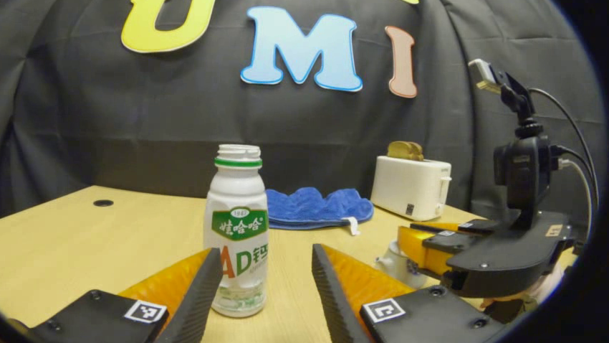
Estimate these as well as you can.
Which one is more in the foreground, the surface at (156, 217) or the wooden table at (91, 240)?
The wooden table at (91, 240).
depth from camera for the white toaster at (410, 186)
57.3 cm.
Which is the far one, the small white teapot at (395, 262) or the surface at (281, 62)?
The surface at (281, 62).
